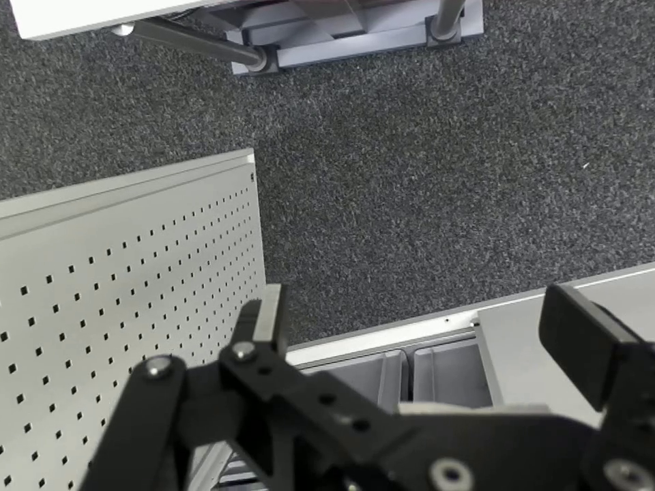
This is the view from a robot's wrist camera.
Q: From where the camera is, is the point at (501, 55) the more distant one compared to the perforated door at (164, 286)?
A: Yes.
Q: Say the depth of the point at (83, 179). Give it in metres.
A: 1.431 metres.
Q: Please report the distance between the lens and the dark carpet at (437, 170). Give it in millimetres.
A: 1230 millimetres.
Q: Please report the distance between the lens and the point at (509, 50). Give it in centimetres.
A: 112.4 centimetres.
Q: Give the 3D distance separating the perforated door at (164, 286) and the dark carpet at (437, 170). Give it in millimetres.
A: 756 millimetres.
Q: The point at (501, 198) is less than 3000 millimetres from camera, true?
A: Yes.
